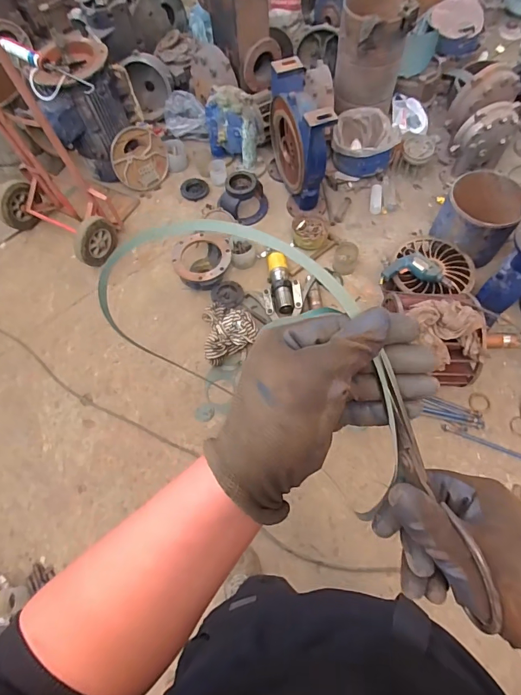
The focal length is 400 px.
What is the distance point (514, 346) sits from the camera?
4.600 ft

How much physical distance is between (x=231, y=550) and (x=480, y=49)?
2893 millimetres

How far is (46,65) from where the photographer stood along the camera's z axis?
168.7 cm

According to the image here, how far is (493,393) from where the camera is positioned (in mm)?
1517

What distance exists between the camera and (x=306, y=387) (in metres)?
0.240

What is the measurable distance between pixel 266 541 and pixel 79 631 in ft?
3.814

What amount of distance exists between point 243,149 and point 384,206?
745mm

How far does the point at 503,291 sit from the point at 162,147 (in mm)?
1728

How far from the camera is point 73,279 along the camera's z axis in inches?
70.34

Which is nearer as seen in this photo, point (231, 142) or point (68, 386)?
point (68, 386)

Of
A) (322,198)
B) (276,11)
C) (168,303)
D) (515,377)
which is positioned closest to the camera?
(515,377)

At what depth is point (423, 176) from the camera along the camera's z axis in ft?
6.645

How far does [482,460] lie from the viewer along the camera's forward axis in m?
1.406

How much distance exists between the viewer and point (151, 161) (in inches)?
80.44

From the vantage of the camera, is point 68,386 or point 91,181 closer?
point 68,386

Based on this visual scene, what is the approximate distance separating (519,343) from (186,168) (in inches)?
68.76

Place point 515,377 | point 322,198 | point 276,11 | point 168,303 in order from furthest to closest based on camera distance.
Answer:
point 276,11 → point 322,198 → point 168,303 → point 515,377

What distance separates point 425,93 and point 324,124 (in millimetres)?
1030

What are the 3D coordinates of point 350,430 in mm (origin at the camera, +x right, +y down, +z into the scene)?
(323, 296, 1438)

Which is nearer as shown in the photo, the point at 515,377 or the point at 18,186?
the point at 515,377

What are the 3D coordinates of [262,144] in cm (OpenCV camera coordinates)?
(1.3, -104.6, 206.9)

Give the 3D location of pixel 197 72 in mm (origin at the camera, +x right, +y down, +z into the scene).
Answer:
(-321, -1396, 2041)

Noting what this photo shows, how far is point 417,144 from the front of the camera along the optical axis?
1.889 meters
